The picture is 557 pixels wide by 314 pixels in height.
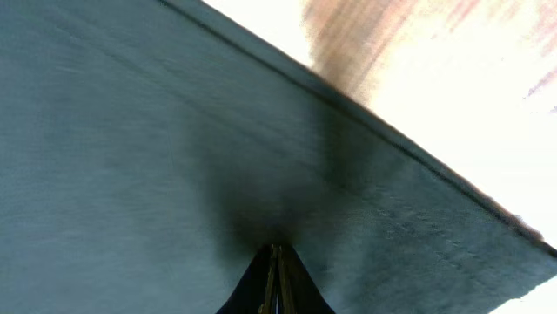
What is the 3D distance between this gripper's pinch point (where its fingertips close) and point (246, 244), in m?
0.011

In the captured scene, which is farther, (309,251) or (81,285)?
(81,285)

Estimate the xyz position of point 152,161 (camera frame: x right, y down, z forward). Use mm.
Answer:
(-39, 2, 89)

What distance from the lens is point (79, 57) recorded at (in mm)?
77

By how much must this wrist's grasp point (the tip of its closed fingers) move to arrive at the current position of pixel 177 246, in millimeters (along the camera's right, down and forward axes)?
(-36, -2, 7)

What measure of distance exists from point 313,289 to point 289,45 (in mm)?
58

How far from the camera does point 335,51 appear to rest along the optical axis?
2.74 inches

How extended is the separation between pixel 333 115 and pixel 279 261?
0.140 ft

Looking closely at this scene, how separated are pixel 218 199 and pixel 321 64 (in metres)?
0.052

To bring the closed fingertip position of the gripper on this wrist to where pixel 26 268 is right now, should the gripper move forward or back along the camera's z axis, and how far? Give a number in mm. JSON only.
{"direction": "forward", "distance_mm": 21}

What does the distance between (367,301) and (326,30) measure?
0.093 metres

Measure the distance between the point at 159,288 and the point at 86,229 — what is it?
0.117 feet

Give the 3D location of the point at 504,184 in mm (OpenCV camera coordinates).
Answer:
(65, 8, 79)

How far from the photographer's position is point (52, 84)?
82mm

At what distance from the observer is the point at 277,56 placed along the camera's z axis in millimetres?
72

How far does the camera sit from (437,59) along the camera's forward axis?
68mm

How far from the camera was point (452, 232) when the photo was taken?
0.287ft

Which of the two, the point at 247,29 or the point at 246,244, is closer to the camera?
the point at 247,29

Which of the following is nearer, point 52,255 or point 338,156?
point 338,156

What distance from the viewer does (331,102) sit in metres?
0.075

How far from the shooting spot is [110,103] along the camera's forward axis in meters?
0.082

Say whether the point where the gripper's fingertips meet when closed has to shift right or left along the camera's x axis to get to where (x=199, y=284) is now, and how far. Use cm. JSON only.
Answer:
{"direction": "left", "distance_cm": 2.9}

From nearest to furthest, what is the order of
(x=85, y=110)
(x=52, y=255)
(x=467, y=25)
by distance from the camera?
(x=467, y=25) → (x=85, y=110) → (x=52, y=255)

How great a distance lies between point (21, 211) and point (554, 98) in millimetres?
169

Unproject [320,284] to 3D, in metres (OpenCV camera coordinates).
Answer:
(0.016, 0.046, 0.101)

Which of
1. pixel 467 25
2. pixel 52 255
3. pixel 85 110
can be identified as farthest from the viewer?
pixel 52 255

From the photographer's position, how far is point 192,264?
105 mm
